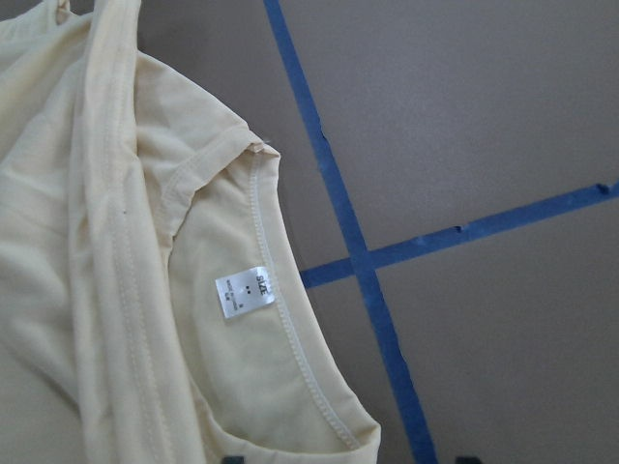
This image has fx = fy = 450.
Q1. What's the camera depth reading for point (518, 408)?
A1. Point (518, 408) sits about 190 mm away.

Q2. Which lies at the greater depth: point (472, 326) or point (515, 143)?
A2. Looks like point (515, 143).

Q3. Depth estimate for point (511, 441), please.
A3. About 186 mm from the camera.

